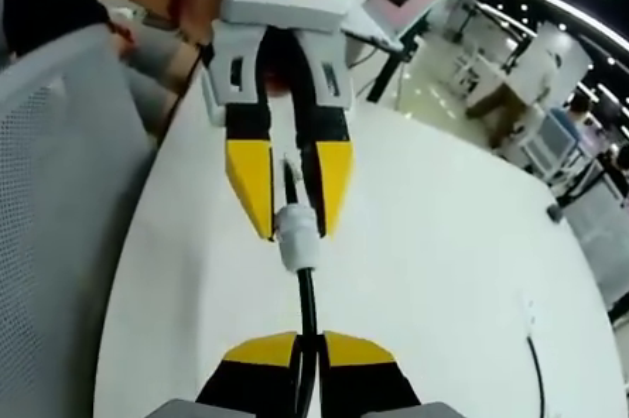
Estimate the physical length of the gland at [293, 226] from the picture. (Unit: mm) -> A ruler laid along the gland at [293, 226] would read about 31 mm.
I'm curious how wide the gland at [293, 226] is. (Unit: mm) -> The real width of the gland at [293, 226] is roughly 18 mm.
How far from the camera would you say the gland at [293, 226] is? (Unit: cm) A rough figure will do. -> The gland at [293, 226] is at a depth of 14 cm.
